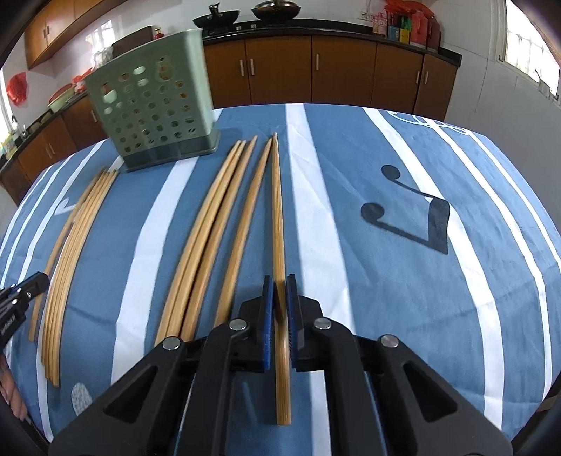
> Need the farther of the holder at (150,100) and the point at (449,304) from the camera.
the holder at (150,100)
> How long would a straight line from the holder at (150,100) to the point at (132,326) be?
about 0.206 m
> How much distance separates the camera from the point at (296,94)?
about 1.175 m
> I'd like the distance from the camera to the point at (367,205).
about 0.172 m
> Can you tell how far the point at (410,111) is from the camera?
about 1.237 m
